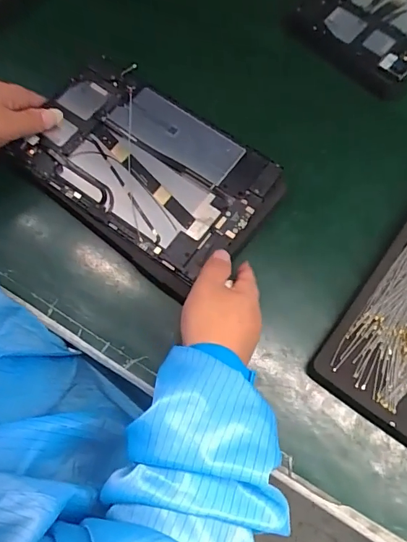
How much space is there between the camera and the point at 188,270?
1.287 feet

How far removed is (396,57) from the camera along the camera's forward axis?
47.5 cm

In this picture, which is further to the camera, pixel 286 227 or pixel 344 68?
pixel 344 68

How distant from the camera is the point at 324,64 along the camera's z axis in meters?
0.522

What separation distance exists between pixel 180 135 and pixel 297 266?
0.177 metres

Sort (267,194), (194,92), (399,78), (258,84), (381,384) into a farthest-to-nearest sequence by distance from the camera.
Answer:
(194,92) > (258,84) > (399,78) > (267,194) > (381,384)

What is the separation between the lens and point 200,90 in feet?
2.095

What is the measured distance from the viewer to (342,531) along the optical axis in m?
0.998

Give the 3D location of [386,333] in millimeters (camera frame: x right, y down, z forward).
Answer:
(165, 56, 386)

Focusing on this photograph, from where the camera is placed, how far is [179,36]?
57.4 centimetres

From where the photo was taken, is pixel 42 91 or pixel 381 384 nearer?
pixel 381 384

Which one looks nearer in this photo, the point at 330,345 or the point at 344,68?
the point at 330,345

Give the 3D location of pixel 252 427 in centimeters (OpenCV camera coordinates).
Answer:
(3.0, 9.6, 26.1)

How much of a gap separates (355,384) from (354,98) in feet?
1.133

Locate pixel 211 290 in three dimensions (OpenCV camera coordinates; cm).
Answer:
(0.7, 1.6, 34.1)

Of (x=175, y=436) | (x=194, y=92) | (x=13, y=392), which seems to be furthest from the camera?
(x=194, y=92)

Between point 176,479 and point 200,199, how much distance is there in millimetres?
253

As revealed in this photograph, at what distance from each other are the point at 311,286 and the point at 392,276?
75 millimetres

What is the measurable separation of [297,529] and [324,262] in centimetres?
85.8

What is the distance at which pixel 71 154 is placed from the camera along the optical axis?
430 millimetres

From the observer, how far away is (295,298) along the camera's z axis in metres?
0.407

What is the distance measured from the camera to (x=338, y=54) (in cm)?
51.0

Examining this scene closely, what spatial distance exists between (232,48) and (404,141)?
0.243 meters
